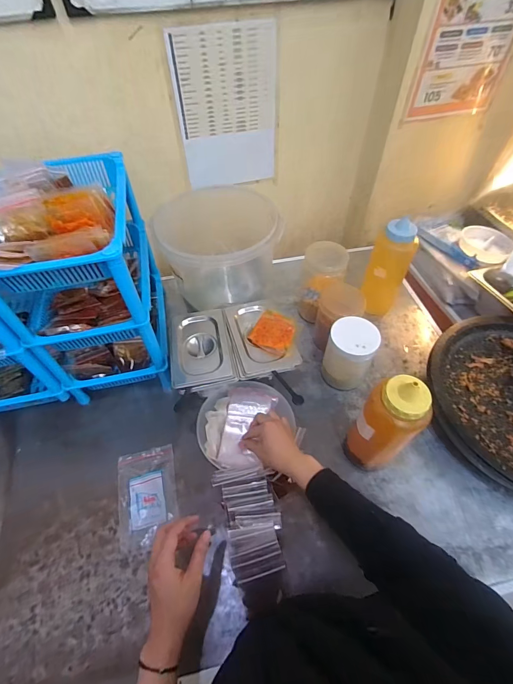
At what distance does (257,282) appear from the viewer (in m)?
0.775

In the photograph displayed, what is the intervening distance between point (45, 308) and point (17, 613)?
45.7 centimetres

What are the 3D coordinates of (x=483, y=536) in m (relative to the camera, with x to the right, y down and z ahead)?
(0.363, 0.311, 0.539)

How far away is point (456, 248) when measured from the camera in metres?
0.856

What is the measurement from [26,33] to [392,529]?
2.975 feet

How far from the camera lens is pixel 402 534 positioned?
401 millimetres

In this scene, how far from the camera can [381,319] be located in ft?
2.660

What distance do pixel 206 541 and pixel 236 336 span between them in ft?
1.163

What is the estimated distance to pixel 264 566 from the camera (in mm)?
479

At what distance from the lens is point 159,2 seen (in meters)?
0.550

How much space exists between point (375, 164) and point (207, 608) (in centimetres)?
98.9

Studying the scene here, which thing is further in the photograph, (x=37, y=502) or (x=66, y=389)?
(x=66, y=389)

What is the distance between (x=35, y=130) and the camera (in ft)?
2.065

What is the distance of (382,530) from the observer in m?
0.416

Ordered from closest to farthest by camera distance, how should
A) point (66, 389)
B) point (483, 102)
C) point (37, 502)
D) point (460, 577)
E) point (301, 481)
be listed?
1. point (460, 577)
2. point (301, 481)
3. point (37, 502)
4. point (66, 389)
5. point (483, 102)

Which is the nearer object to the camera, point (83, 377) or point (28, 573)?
point (28, 573)

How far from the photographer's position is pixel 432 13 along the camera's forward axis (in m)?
0.587

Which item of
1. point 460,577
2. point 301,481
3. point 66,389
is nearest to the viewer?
point 460,577

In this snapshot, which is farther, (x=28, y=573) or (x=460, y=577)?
(x=28, y=573)

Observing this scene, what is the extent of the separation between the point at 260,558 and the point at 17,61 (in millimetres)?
877

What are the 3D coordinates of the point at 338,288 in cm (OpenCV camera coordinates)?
(17.0, -11.2, 70.1)

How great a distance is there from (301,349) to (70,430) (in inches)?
19.56

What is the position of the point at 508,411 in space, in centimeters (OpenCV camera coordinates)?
(46.3, 12.7, 62.0)
